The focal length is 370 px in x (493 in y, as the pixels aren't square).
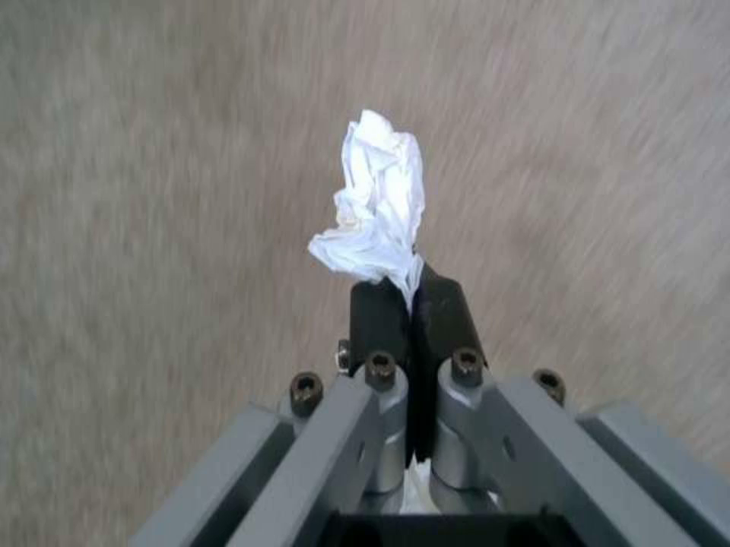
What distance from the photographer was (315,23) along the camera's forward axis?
23.5cm

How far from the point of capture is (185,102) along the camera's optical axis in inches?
8.66

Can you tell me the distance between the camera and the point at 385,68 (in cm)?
22.9

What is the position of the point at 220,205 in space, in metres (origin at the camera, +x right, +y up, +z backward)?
(-0.081, 0.028, -0.207)

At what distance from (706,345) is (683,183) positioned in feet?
0.236

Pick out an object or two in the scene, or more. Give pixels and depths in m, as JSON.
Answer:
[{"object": "white tissue", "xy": [378, 204], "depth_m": 0.123}]

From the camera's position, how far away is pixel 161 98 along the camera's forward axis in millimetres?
220

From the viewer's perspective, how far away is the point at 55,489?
0.174 m

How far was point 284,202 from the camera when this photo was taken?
8.21 inches

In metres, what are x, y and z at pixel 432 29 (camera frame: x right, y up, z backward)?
(0.043, 0.117, -0.237)

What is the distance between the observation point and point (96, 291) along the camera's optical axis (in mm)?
196

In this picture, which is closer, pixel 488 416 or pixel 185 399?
pixel 488 416

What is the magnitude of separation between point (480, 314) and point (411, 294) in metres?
0.093

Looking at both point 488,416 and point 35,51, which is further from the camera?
point 35,51

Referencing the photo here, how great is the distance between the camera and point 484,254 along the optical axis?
0.205m

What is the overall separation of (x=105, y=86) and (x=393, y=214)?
0.669 ft

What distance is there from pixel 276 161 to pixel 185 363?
0.313ft

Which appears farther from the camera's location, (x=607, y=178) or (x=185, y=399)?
(x=607, y=178)
